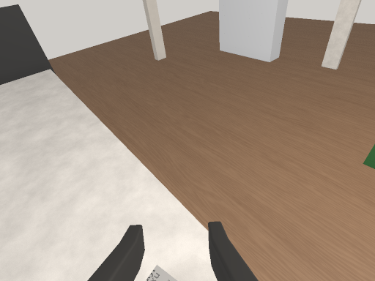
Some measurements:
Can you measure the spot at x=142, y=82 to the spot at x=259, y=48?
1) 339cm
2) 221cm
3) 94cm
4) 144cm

4

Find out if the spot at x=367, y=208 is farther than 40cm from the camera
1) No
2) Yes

2

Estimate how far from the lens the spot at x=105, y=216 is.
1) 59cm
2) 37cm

2

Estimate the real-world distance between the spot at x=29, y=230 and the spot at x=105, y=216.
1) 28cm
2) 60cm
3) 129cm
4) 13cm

4

